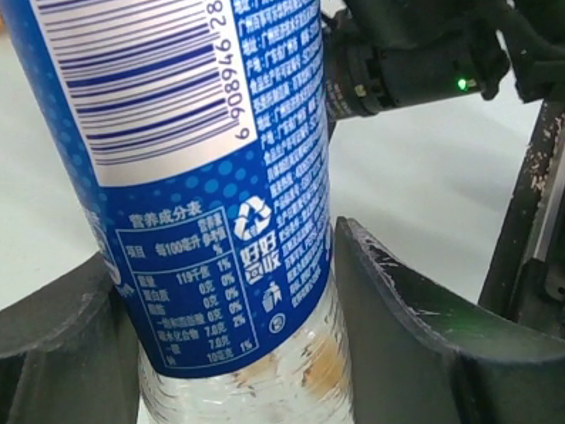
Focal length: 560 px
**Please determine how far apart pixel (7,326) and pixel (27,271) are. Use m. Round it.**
0.41 m

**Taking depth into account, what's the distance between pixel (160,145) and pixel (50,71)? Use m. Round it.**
0.02 m

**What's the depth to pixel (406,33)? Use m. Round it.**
0.26 m

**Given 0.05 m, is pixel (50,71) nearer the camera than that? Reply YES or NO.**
NO

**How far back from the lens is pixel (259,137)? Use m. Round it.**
0.09 m

